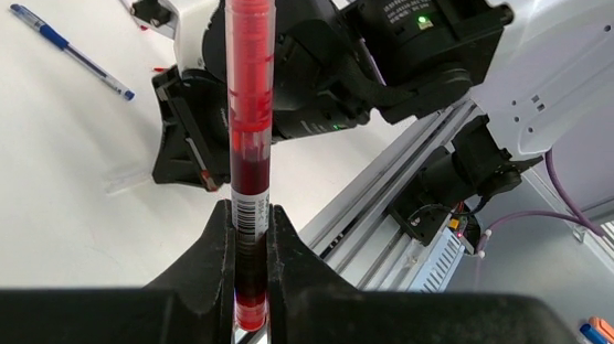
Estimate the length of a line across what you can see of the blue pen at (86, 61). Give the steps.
Physical span ≈ 14.9 cm
Opposite edges: (11, 4), (132, 96)
Apparent span = √((132 - 11)² + (96 - 4)²) = 152 px
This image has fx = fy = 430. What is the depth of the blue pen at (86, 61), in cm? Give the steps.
Distance from the camera = focal length · physical span / apparent span = 430 · 14.9 / 152 = 42.2 cm
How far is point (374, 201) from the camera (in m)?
0.554
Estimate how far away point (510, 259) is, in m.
0.625
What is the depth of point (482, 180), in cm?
51.6
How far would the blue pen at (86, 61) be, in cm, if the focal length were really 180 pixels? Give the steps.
Distance from the camera = focal length · physical span / apparent span = 180 · 14.9 / 152 = 17.6 cm
